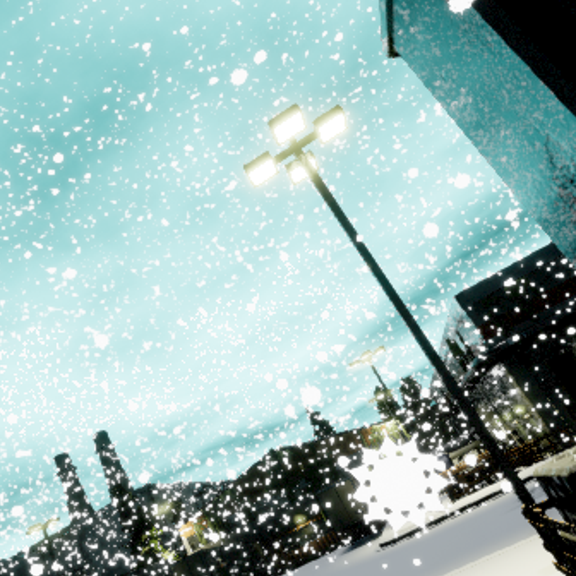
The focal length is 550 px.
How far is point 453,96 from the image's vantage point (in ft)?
11.4

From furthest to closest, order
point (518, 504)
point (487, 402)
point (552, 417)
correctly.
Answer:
point (487, 402)
point (552, 417)
point (518, 504)

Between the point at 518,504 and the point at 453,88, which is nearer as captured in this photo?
the point at 453,88

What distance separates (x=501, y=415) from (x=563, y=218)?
45882 millimetres

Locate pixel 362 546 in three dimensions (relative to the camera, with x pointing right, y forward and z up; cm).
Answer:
(467, 3552, -1699)

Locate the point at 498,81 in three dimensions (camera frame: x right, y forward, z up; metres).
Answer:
(0.96, 2.94, 0.96)

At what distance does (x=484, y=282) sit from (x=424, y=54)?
36.0m

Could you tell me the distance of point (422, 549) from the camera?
866 inches

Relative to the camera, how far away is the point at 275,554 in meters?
49.5

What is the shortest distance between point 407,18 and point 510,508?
75.1 ft

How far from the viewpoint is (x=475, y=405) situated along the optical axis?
53034 mm

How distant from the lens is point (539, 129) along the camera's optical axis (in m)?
2.83

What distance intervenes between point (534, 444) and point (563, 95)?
117 feet

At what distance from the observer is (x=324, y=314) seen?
10.6 m

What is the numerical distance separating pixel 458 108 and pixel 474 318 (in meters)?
35.3

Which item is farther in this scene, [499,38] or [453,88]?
[453,88]

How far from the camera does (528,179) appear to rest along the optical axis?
3171mm

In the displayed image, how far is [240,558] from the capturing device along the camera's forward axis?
4413 centimetres

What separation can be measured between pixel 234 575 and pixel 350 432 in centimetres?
1801

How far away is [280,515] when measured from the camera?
169 ft

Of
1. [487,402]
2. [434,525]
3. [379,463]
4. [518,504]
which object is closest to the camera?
[379,463]

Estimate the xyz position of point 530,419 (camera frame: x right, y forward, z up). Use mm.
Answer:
(15403, 38207, -8844)

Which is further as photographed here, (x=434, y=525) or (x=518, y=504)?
(x=434, y=525)
